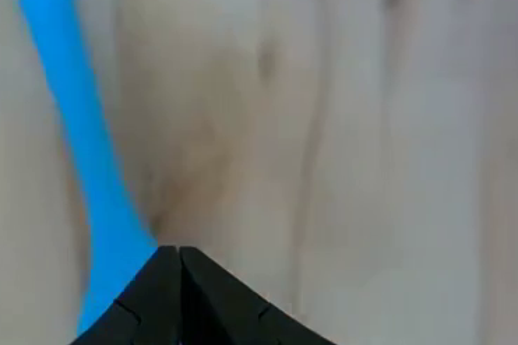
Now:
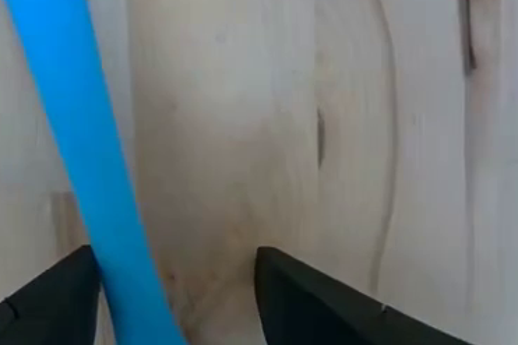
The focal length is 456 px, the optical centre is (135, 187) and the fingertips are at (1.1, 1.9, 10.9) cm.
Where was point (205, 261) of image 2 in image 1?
[173, 163]
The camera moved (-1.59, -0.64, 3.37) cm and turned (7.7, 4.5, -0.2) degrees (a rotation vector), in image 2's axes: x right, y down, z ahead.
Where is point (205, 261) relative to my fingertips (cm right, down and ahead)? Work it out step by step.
Match in image 1: (173, 163)
Lens distortion: small
With the camera's turn undone = (173, 163) rotated by (-7.7, -4.5, 0.2) degrees = (137, 224)
Parallax in x = 137 - 205 = -68 px
Pixels from centre = 137 - 135 = 2 px
Depth = (focal length * move right - pixels from centre * move ahead) / parallax = (456 * (-1.59) - 2 * 3.37) / (-68) = (-725.04 - 6.74) / (-68) = -731.78 / (-68) = 10.8 cm
Right of the camera = (x - centre x) * depth / focal length = (205 - 135) * 10.8 / 456 = 1.7 cm
Down from the camera = (y - centre y) * depth / focal length = (261 - 187) * 10.8 / 456 = 1.8 cm
Offset = (right, down, depth) - fingertips = (1.7, 1.8, 10.8) - (1.1, 1.9, 10.9) = (0.6, -0.1, -0.1) cm
Would closing now pinch that exact spot? yes
